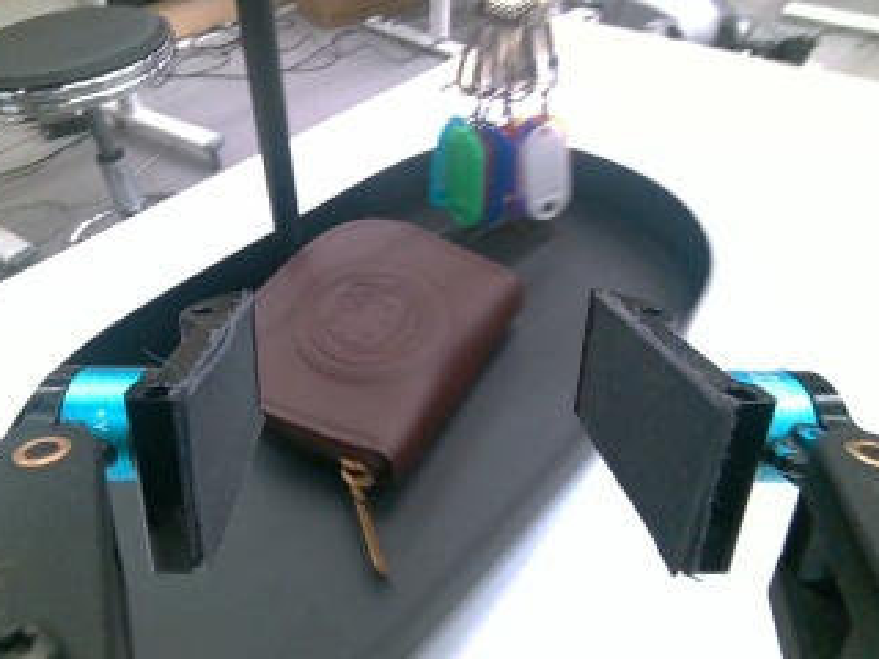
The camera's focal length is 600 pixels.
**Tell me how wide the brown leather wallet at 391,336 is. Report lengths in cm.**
Just about 8.8 cm.

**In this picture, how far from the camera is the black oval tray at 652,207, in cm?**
That's 27.2 cm.

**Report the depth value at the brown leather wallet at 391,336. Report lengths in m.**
The depth is 0.215 m.

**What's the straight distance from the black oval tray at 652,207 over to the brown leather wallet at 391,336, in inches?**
roughly 5.8 in

